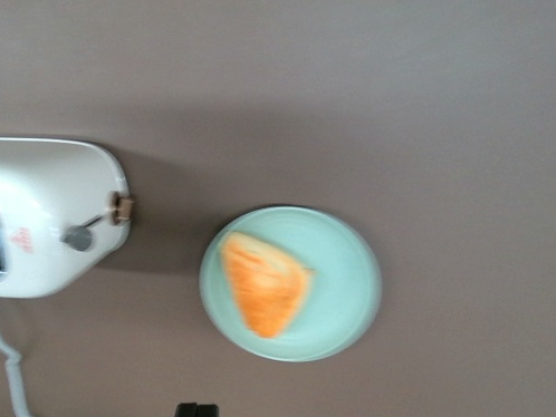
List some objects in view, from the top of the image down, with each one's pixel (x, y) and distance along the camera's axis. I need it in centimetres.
- bread slice: [269, 287]; 47.7 cm
- light blue plate: [344, 299]; 50.9 cm

